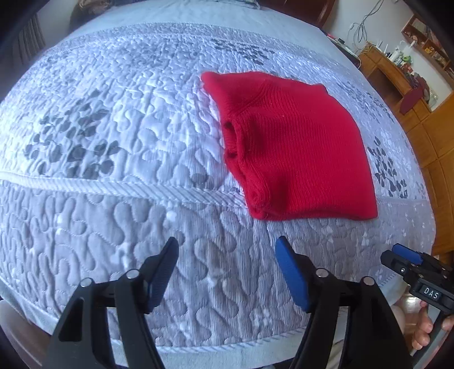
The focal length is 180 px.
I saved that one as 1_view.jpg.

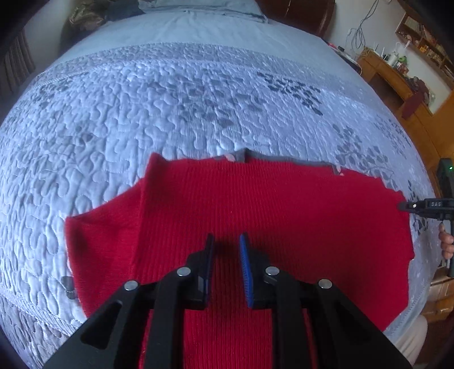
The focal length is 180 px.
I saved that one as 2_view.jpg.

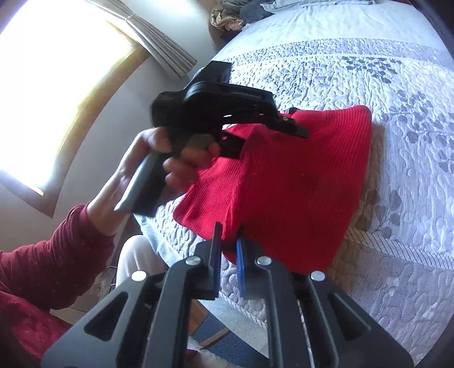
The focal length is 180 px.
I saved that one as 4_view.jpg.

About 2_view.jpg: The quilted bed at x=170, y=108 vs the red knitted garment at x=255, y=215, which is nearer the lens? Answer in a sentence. For the quilted bed at x=170, y=108 versus the red knitted garment at x=255, y=215, closer to the camera is the red knitted garment.
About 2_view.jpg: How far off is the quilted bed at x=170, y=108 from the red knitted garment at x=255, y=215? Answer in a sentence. The actual distance between the red knitted garment at x=255, y=215 and the quilted bed at x=170, y=108 is close to 197 mm.
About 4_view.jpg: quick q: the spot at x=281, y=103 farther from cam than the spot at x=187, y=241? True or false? True
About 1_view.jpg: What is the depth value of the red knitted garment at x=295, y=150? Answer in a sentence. The distance from the camera to the red knitted garment at x=295, y=150 is 174 mm.
